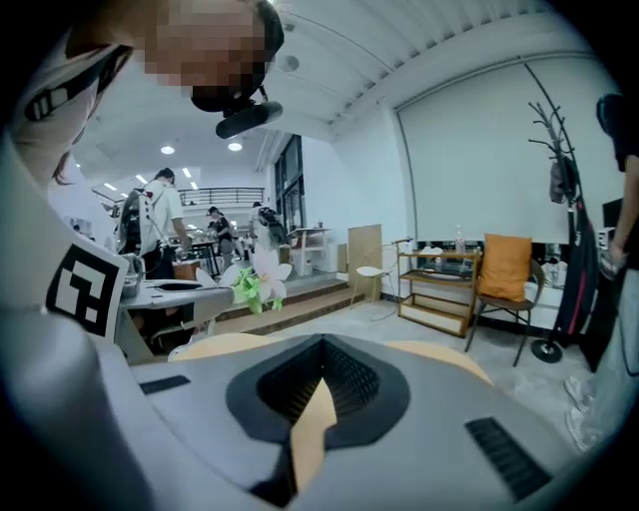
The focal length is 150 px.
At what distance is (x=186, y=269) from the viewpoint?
1.158 metres

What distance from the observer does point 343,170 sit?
7.278 feet

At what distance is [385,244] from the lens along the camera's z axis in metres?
1.792

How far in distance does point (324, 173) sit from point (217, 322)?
2.888m

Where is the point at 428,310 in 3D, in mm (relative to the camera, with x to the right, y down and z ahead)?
(950, 477, 1174)

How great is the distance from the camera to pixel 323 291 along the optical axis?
203.7cm

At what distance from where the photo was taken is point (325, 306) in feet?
5.449

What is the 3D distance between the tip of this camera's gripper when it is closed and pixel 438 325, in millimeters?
1461

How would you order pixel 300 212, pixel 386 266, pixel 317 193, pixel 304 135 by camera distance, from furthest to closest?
pixel 300 212 > pixel 317 193 > pixel 304 135 > pixel 386 266

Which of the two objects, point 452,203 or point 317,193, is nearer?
point 452,203

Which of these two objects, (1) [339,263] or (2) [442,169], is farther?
(1) [339,263]

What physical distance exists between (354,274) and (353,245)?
448 millimetres

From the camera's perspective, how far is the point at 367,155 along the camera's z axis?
179.5 centimetres

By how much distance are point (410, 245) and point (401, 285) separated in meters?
0.582

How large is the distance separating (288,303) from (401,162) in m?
2.161

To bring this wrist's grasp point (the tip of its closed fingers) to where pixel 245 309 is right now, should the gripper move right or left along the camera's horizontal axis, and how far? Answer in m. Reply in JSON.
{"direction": "left", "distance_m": 0.863}

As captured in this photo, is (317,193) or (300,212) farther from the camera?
(300,212)

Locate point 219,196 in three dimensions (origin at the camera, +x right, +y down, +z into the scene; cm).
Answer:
(-344.2, -204.8, 419.5)

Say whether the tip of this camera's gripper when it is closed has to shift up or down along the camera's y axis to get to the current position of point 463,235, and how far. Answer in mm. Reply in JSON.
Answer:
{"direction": "up", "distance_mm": 285}

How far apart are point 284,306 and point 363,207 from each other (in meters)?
1.674

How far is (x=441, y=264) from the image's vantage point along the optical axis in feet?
4.705

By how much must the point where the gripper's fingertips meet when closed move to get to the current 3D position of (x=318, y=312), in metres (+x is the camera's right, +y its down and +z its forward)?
(-0.058, 0.545, 1.495)

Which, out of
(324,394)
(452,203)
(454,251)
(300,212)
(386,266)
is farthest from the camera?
(300,212)

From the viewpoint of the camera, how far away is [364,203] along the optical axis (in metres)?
1.980

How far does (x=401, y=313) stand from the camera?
138.0cm

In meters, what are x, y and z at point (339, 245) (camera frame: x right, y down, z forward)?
(0.268, -0.221, 2.499)

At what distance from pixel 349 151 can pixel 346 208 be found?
0.908 metres
